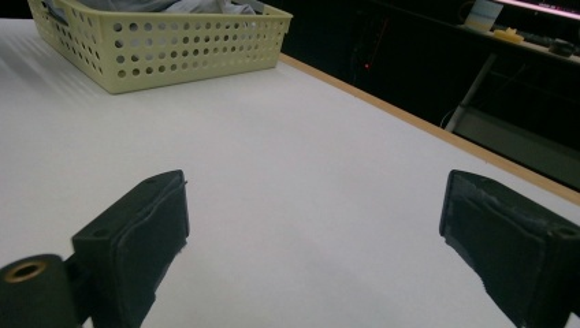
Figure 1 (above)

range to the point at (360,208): 25 centimeters
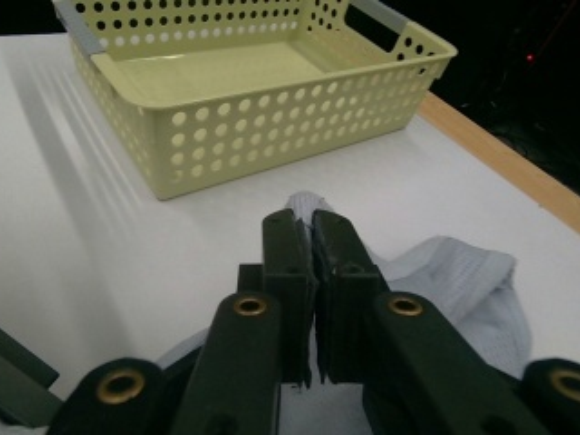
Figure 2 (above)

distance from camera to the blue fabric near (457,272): 25 centimeters
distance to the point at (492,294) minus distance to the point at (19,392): 17 centimeters
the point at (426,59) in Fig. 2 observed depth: 33 centimeters
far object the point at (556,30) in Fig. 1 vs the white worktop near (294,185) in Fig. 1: The point at (556,30) in Fig. 1
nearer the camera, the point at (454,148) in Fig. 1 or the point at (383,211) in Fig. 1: The point at (383,211) in Fig. 1
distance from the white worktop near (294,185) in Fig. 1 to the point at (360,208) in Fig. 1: 6 centimeters
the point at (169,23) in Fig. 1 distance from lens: 31 centimeters
